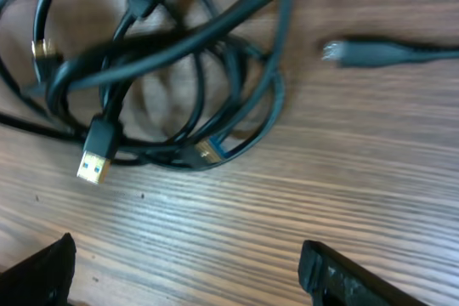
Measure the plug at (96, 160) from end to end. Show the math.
Actual span ≈ 3.0 cm
Opposite edges: (89, 181), (109, 122)
Apparent span = sqrt((109 - 89)^2 + (181 - 122)^2) = 62 px
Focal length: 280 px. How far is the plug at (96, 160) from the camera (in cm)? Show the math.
Distance = focal length * actual span / apparent span = 280 * 3.0 / 62 = 13.5 cm
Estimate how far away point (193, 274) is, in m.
0.249
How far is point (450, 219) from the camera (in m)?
0.150
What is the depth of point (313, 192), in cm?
17.6
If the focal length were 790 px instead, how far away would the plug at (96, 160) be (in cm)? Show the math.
Distance = focal length * actual span / apparent span = 790 * 3.0 / 62 = 38.2 cm
